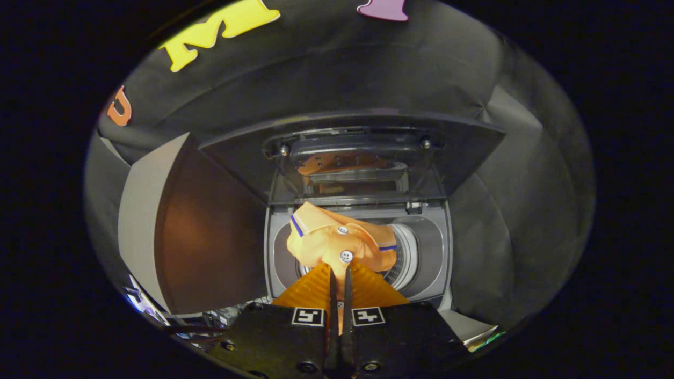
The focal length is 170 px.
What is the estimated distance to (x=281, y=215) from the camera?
326mm

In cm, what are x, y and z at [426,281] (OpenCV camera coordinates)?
(17.5, 20.8, 25.9)

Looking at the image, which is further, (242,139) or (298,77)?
(298,77)

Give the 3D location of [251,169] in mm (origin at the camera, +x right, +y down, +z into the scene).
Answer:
(-117, -31, 213)

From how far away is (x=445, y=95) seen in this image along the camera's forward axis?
0.40 meters

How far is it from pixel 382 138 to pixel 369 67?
43.6 centimetres

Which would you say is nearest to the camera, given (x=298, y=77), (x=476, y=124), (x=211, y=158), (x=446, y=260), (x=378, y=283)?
(x=378, y=283)

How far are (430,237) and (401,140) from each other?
0.810 feet

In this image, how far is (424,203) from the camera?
30.1 centimetres

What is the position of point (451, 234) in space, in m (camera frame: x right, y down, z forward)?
(0.222, 0.099, 0.270)

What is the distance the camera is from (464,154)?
0.17m

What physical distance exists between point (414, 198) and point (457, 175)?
97mm

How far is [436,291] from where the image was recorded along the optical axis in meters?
0.24

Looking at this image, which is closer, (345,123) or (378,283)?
(378,283)

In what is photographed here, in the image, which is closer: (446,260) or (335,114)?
(335,114)

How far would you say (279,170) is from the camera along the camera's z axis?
214 mm

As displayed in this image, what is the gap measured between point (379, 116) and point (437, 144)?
7.7 centimetres

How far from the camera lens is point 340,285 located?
10.9 cm

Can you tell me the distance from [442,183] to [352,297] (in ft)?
0.77

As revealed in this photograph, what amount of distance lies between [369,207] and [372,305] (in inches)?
10.04

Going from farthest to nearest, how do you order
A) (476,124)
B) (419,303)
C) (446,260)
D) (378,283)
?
(446,260)
(476,124)
(378,283)
(419,303)

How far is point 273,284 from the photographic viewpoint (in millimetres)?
278

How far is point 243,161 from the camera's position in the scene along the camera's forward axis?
0.636ft
